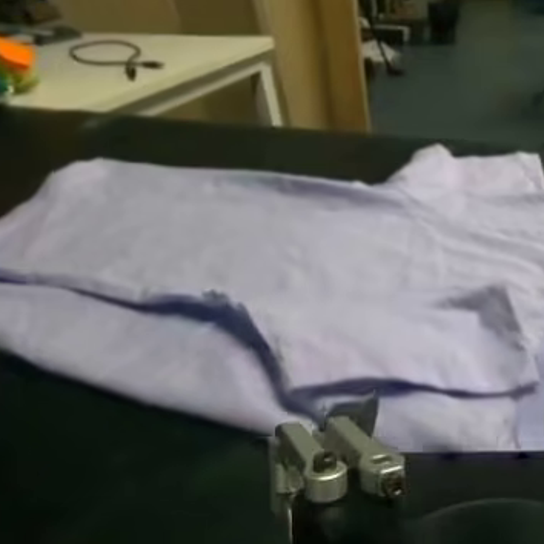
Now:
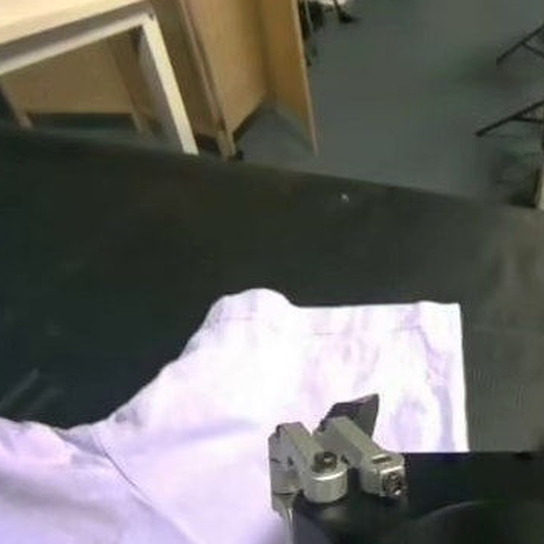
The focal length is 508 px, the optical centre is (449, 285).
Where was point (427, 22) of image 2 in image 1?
[467, 71]
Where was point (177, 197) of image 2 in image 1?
[345, 151]
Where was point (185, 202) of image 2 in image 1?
[351, 153]
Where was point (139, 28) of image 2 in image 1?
[258, 73]
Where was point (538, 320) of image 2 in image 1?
out of view
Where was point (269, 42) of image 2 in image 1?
[335, 90]
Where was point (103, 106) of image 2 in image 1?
hidden
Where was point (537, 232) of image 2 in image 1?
out of view
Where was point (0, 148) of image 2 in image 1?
[223, 132]
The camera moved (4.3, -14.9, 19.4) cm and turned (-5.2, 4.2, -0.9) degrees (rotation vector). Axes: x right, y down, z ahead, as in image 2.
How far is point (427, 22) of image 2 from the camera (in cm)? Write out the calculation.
Match in image 1: (467, 71)
Lens distortion: small
With the camera's turn undone = (467, 71) rotated by (5.2, -4.2, 0.9) degrees = (434, 14)
Parallax in y = 14 - 22 = -8 px, too small to triangulate
Estimated depth ≈ 358.0 cm
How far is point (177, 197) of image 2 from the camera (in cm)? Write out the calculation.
Match in image 1: (345, 151)
Lens distortion: small
With the camera's turn undone = (345, 151) rotated by (5.2, -4.2, 0.9) degrees = (304, 95)
Parallax in x = 304 - 177 = 127 px
Pixels from centre = 304 - 449 = -145 px
Depth = (focal length · move right - pixels from centre · move ahead) / parallax = (508 · 4.3 - (-145) · 19.4) / 127 = (2184.4 - (-2813)) / 127 = 4997.4 / 127 = 39.3 cm
